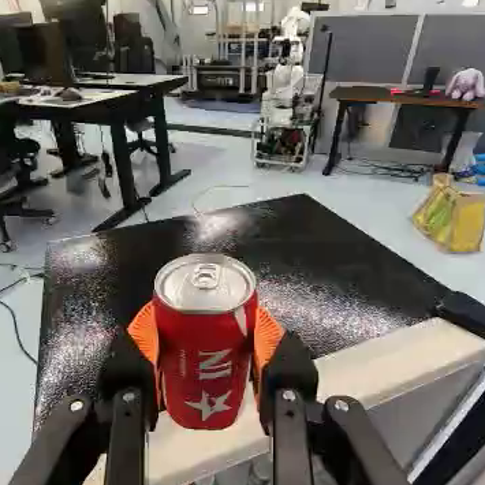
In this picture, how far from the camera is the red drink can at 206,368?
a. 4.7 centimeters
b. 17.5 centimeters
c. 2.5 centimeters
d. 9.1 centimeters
b
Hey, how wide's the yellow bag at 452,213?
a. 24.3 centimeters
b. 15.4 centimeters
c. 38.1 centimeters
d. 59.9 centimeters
c
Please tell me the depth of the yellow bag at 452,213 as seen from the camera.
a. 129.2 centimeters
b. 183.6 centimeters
b
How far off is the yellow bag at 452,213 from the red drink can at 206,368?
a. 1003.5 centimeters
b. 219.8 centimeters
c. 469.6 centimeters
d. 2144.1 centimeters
b
